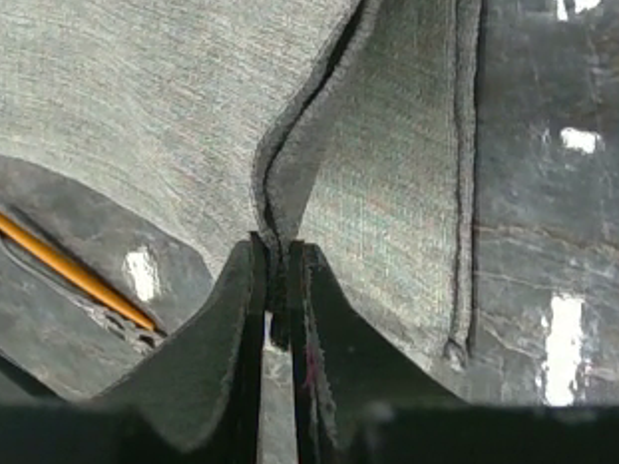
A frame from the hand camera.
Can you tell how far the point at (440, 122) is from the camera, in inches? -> 6.6in
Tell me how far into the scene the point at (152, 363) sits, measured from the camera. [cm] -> 9.2cm
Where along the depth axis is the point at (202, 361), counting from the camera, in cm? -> 9.2cm
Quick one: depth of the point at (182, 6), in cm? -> 18.9cm
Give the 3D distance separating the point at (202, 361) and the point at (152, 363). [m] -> 0.006m
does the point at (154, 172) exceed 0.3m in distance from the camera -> no
